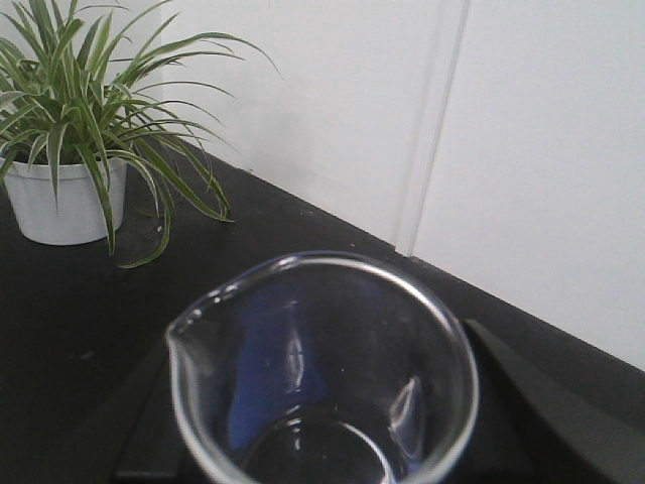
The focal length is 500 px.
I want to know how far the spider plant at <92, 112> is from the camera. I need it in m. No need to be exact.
0.67
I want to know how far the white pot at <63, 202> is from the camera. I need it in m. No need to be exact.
0.69
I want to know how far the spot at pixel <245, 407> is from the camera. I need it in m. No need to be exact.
0.11
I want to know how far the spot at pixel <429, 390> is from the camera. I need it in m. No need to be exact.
0.11
